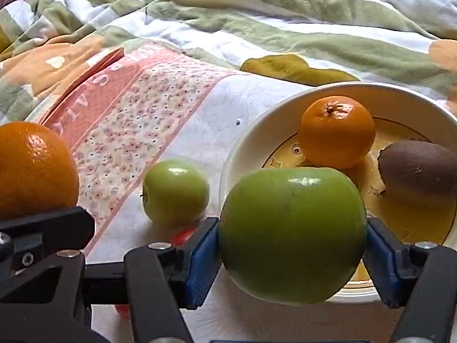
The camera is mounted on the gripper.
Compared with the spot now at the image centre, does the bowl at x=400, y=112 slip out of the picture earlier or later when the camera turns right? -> Later.
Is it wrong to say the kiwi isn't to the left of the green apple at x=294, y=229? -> No.
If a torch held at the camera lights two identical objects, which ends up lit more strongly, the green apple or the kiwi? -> The green apple.
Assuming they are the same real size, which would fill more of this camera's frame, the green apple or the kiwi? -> The green apple.
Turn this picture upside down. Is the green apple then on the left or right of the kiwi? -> Right.
